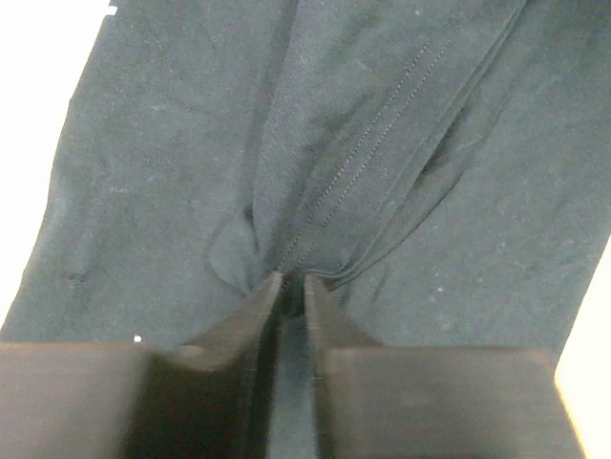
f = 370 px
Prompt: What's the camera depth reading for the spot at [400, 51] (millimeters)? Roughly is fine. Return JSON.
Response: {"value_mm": 149}

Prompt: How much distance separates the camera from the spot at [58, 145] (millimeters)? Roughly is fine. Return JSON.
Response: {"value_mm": 156}

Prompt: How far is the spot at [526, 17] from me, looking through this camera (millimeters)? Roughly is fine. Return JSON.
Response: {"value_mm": 153}

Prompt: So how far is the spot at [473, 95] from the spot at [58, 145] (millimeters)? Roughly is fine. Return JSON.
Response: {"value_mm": 175}

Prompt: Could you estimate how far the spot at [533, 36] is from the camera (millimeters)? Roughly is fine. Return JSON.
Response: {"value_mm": 154}

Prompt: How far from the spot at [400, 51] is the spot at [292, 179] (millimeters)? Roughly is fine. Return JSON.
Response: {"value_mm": 67}

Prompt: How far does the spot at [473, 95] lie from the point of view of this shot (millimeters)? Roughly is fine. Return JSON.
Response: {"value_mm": 153}

